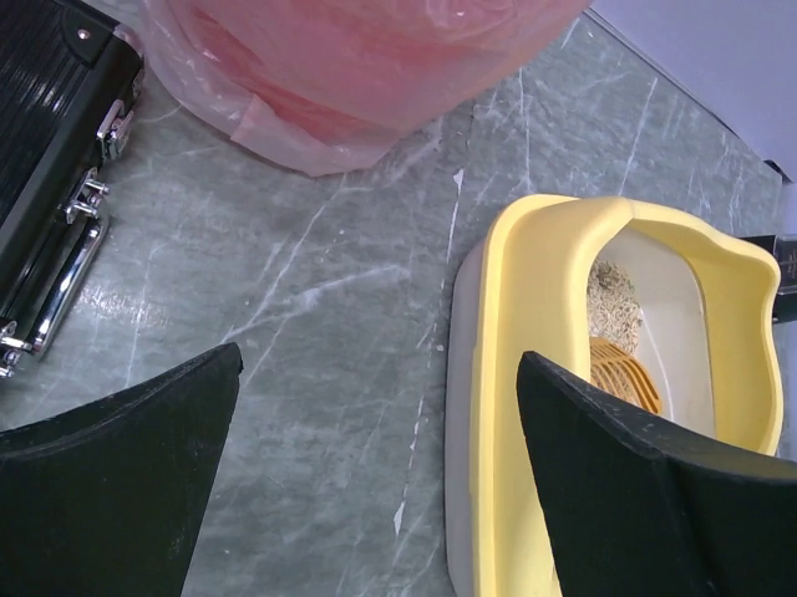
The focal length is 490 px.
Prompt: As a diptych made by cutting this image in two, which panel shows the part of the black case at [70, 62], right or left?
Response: Left.

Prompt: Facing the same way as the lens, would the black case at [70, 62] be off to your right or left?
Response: Left.

